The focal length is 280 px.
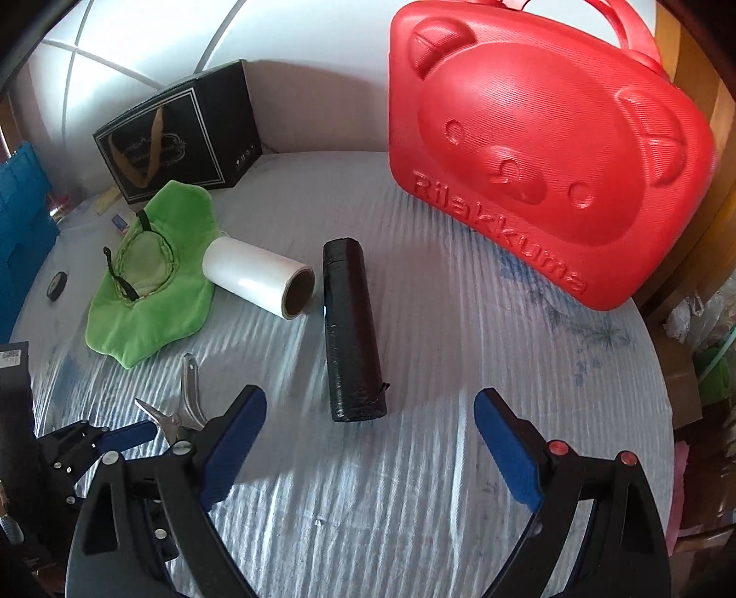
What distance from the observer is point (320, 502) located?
0.513 feet

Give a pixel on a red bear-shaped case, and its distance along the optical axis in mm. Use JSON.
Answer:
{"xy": [543, 147], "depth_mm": 140}

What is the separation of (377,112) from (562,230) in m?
0.322

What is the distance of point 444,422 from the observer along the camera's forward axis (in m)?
0.184

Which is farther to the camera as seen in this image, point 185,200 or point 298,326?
point 185,200

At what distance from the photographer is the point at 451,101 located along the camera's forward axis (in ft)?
0.544

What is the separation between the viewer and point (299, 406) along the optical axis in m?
0.193

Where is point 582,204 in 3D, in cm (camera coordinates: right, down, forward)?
(14.9, -7.5, 14.4)

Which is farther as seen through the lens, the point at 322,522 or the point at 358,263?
the point at 358,263

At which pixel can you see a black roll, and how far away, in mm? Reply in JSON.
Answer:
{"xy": [350, 331], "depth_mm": 194}

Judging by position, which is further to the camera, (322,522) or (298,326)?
(298,326)

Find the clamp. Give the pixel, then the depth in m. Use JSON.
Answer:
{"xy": [189, 396], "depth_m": 0.190}

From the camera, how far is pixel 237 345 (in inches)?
8.64

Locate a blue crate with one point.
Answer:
(23, 216)

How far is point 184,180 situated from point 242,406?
0.406m

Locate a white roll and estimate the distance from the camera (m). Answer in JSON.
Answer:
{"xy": [253, 276], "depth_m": 0.207}

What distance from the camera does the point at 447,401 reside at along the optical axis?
0.192m

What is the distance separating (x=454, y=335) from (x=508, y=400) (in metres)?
0.069

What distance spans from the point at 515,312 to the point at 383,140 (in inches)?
13.04

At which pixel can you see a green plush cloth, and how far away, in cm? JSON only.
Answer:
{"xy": [152, 318], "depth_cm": 21.2}

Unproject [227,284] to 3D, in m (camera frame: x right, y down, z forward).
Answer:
(-0.122, -0.023, 0.221)

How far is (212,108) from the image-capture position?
25.0cm

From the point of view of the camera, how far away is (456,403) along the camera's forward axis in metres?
0.191
